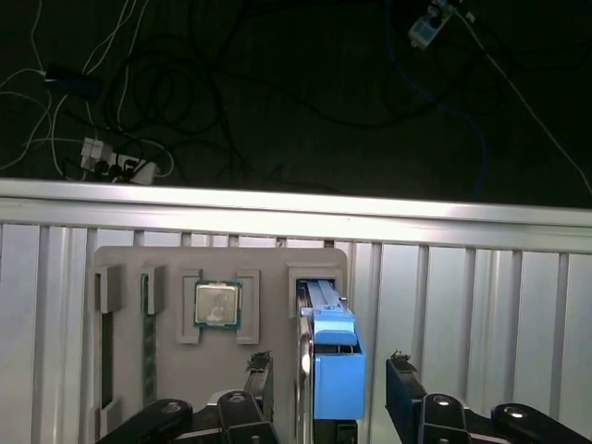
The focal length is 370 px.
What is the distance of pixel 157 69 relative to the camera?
1120 millimetres

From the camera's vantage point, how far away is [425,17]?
109.5 cm

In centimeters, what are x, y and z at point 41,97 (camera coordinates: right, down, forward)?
(-79.4, -40.2, 112.7)

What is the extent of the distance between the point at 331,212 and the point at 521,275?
0.546 ft

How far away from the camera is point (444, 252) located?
0.988 ft

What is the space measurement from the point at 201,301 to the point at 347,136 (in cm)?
93.5

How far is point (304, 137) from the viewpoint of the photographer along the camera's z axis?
112.2cm

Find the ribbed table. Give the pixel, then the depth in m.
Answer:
(481, 306), 0.302 m

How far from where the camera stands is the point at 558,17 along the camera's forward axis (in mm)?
1117

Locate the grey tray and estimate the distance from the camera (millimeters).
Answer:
(171,260), 292 millimeters

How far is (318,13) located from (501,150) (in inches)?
27.80

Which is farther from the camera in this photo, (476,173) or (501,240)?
(476,173)

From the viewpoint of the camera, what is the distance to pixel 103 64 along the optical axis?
112.4 cm

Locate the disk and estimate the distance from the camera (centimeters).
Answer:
[335,371], 14.4 centimeters

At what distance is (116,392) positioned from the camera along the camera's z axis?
29.2 cm

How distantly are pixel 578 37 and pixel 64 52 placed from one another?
1.597m

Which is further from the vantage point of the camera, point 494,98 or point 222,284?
point 494,98

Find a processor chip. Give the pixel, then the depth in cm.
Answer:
(217, 303), 28.1 cm

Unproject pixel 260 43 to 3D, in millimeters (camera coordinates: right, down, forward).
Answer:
(-109, -558, 1111)

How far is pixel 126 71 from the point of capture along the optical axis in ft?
3.682
